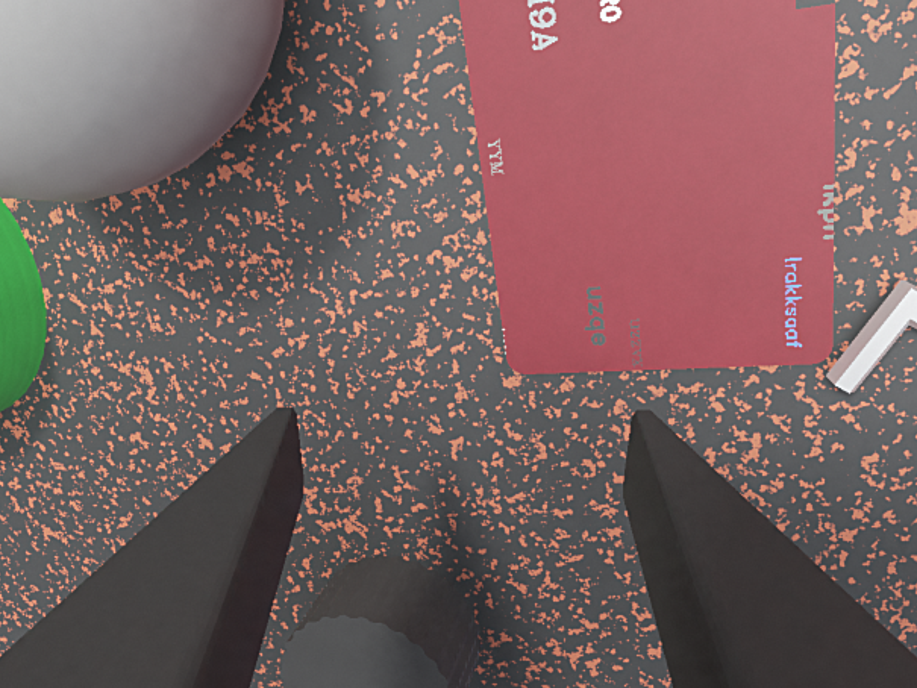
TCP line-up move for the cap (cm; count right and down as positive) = (-2, +6)
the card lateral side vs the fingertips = right
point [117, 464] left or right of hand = left
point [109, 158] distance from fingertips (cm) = 6
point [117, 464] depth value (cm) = 19
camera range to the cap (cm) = 16
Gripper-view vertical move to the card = up
